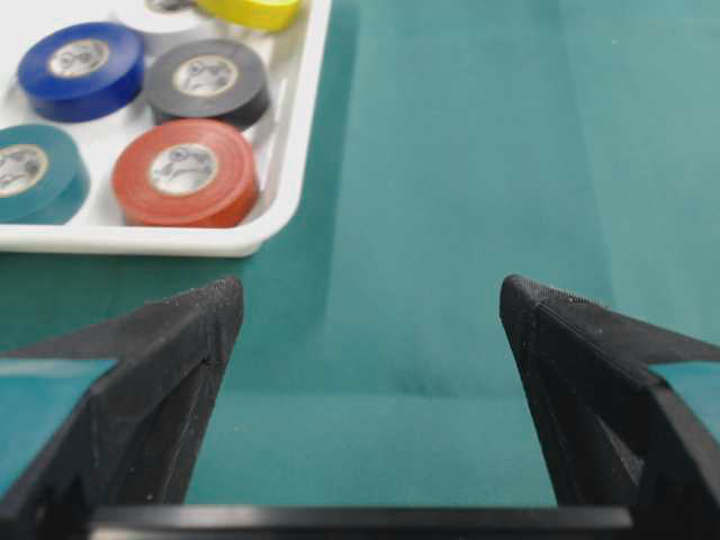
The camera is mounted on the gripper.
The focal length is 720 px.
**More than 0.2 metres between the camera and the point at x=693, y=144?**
Yep

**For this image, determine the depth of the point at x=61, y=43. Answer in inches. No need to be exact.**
It's roughly 17 inches from the lens.

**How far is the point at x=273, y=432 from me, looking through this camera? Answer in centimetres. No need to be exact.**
Somewhere near 30 centimetres.

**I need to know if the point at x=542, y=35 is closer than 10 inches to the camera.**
Nope

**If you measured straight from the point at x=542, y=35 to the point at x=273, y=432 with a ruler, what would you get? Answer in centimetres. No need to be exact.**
Roughly 31 centimetres in a straight line.

